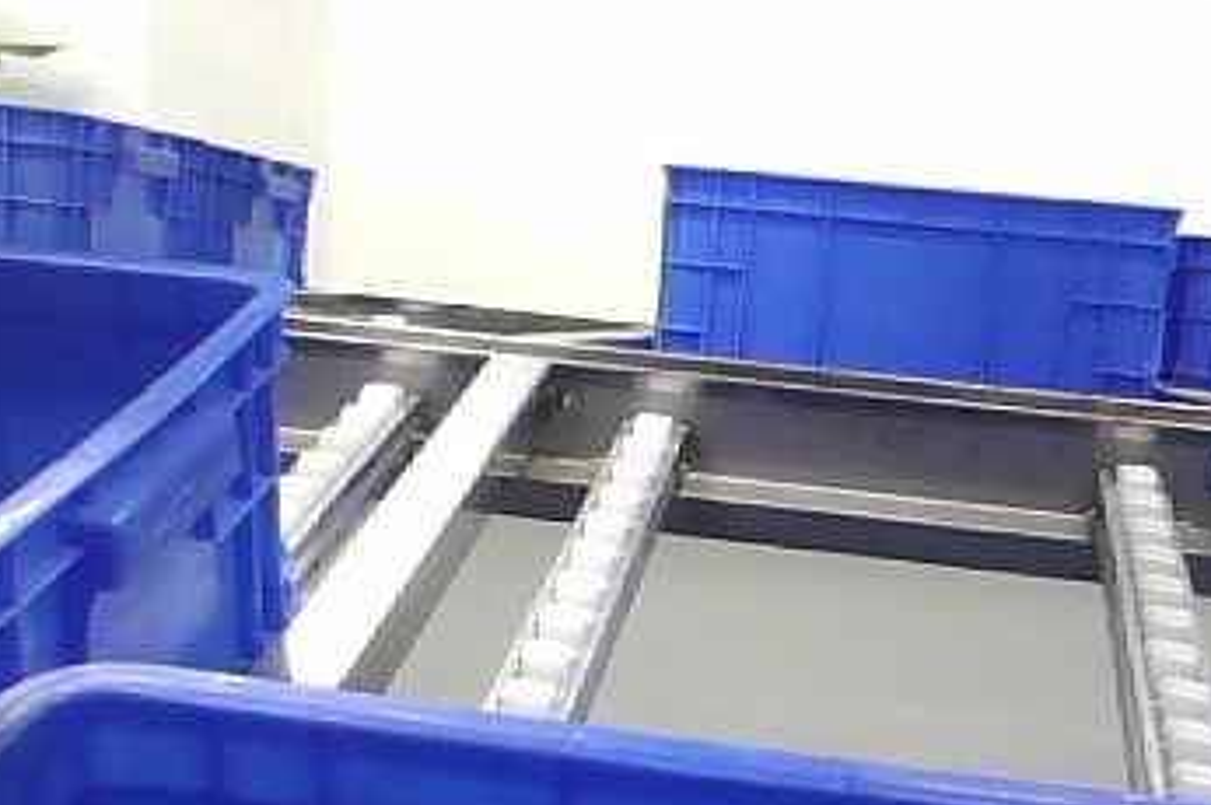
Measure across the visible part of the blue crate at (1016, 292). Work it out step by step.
True size ≈ 38.1 cm
Edges: (665, 260), (1164, 303)
Size in the image = √((1164 − 665)² + (303 − 260)²) = 501 px
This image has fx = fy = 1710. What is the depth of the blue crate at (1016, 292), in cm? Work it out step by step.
Distance = focal length × true size / size in the image = 1710 × 38.1 / 501 = 130.0 cm
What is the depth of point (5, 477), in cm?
77.7
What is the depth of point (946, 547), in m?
1.021
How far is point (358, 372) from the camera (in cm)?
103.7
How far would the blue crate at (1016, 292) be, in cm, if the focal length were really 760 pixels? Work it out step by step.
Distance = focal length × true size / size in the image = 760 × 38.1 / 501 = 57.8 cm
